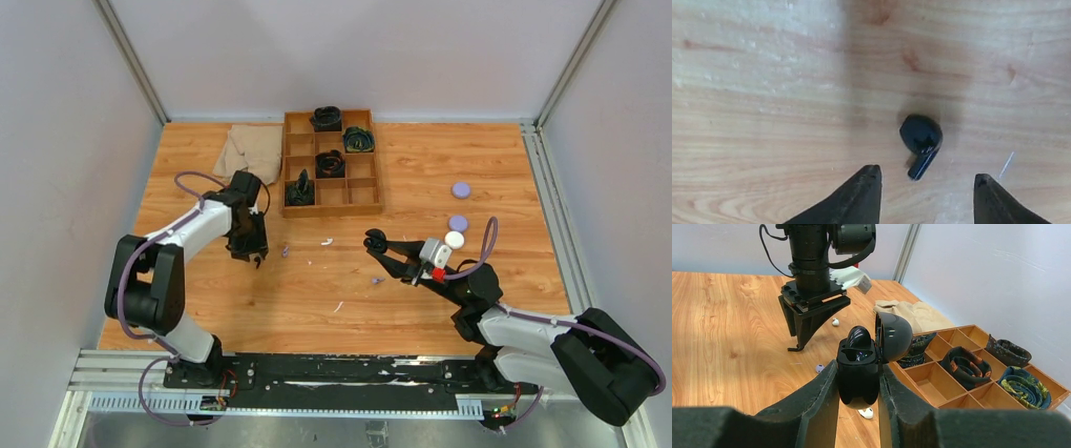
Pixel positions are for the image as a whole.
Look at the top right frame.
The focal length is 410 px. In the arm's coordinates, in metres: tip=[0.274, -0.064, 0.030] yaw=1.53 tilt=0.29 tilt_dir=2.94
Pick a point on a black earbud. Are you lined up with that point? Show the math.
Black earbud: pixel (919, 145)
Spot straight below the gripper: (922, 151)
Error right in the picture ≈ -0.001 m
Error up in the picture ≈ 0.003 m
Picture right, in the arm's axes = (cos(yaw), sin(yaw)) = (cos(1.53), sin(1.53)) = (0.041, 0.999)
Picture up, in the arm's axes = (-sin(yaw), cos(yaw)) = (-0.999, 0.041)
Move = error right * picture right + error up * picture up = -0.001 * (0.041, 0.999) + 0.003 * (-0.999, 0.041) = (-0.003, -0.001) m
Target = tip + move = (0.274, -0.064) + (-0.003, -0.001) = (0.271, -0.065) m
Distance to move = sqrt((-0.003)^2 + (-0.001)^2) = 0.003 m
Lined up (within 0.02 m)? 0.003 < 0.02, so yes
